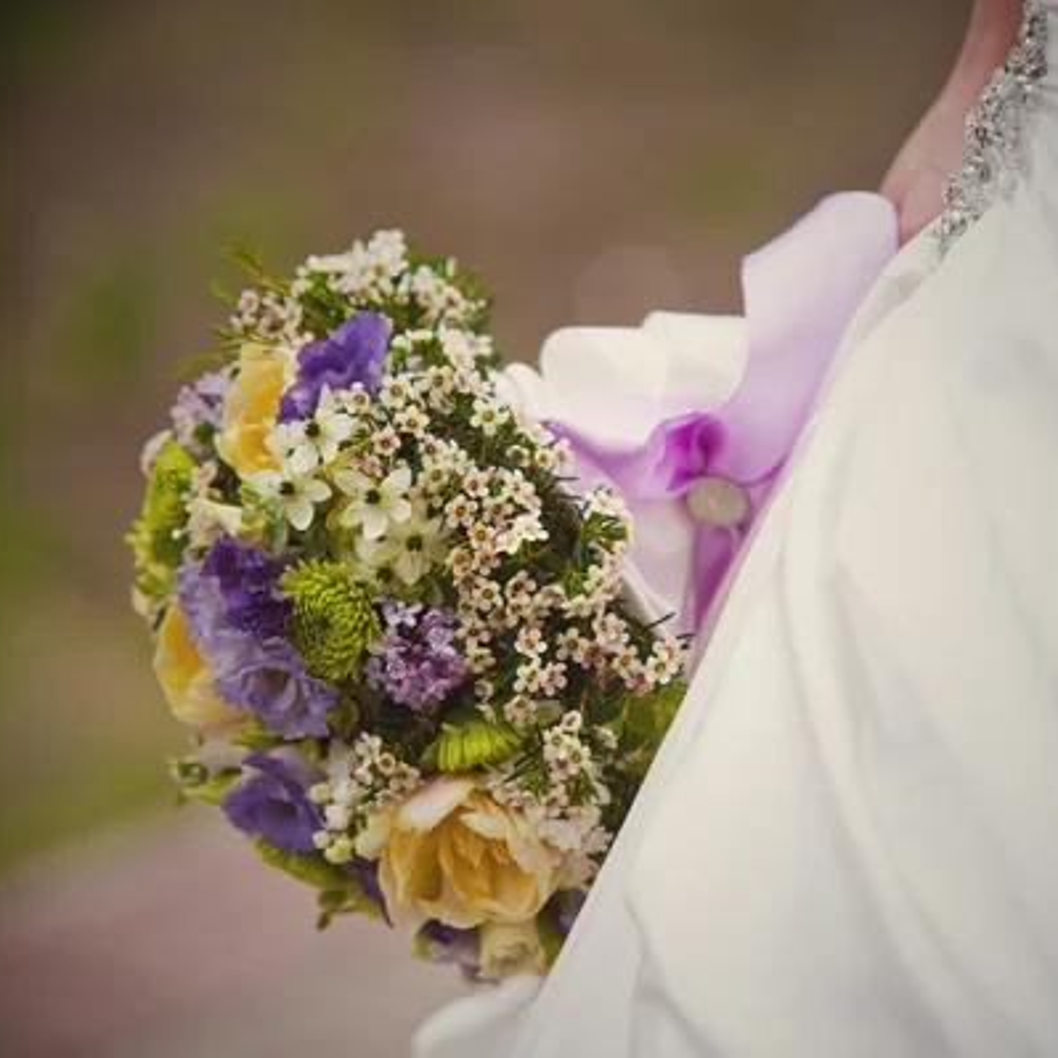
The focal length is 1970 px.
What would a ruler say the purple flower at (250, 661) is, lengthwise? Roughly is fine.
Roughly 7 cm.
What would the yellow rose at (460, 860) measure tip to tip? Roughly is fine.
Best guess, 6 cm.
Estimate, in the real 3D scene, the distance from the purple ribbon at (770, 383) to the yellow rose at (460, 860). Roughly is fine.
Around 18 cm.
